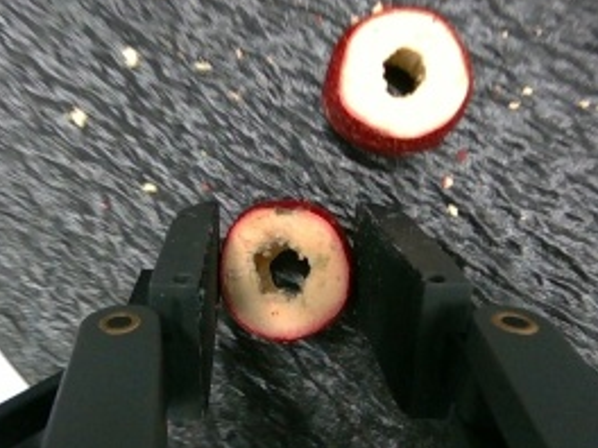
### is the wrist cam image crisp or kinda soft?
It's rather soft and low-res, with fine detail blurred.

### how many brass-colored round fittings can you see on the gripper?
Two are visible, one on each side.

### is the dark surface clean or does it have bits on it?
Scattered with small crumbs

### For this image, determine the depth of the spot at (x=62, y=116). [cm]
12 cm

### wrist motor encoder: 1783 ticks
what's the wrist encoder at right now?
1783 ticks

